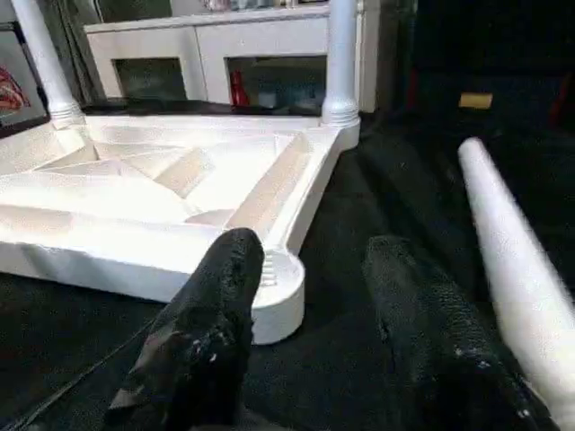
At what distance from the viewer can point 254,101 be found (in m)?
0.761

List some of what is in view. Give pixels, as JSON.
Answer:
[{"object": "leg", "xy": [512, 251]}]

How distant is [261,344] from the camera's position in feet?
0.692

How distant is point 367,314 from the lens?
22.2 cm
